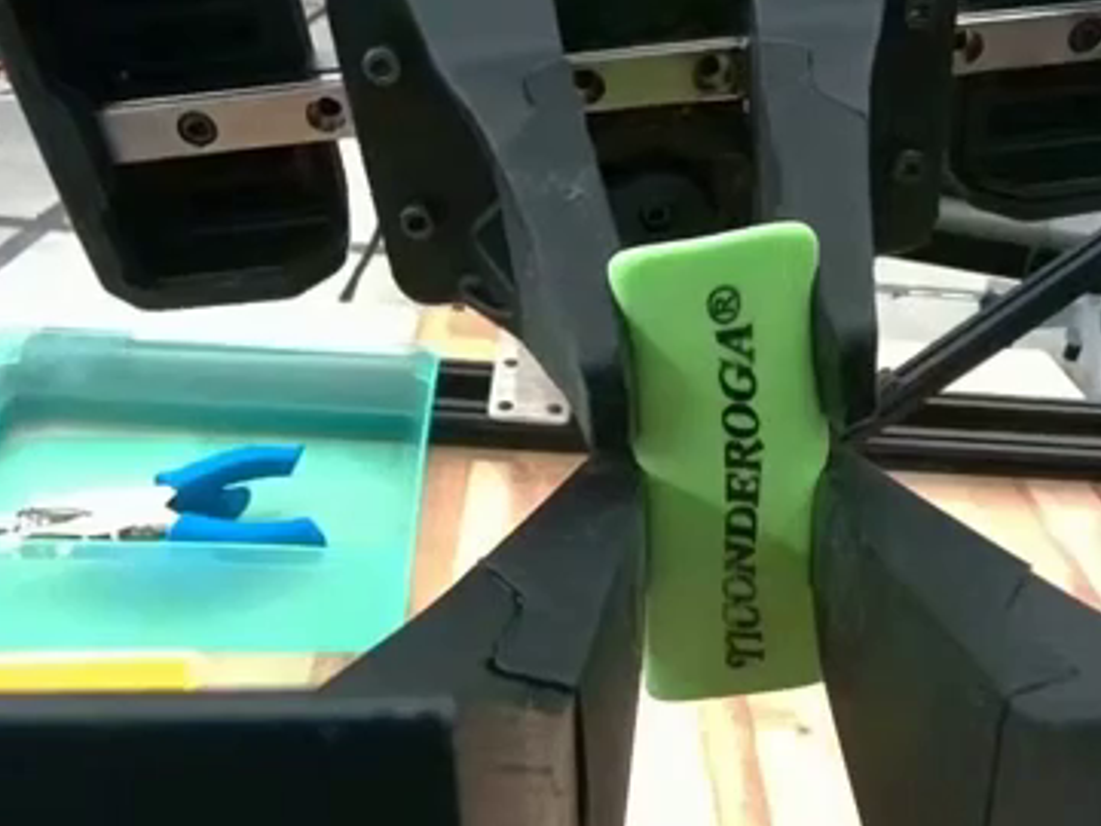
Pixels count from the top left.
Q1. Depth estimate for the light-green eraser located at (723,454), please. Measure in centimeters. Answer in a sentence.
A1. The estimated depth of the light-green eraser located at (723,454) from the camera is 10.2 centimeters.

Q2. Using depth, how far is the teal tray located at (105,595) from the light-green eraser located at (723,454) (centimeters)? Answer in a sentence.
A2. The real-world distance between the teal tray located at (105,595) and the light-green eraser located at (723,454) is approximately 45.9 centimeters.

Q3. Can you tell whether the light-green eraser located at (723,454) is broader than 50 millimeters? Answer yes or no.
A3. no

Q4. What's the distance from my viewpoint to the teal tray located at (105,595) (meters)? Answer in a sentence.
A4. The estimated depth of the teal tray located at (105,595) from the camera is 0.463 meters.

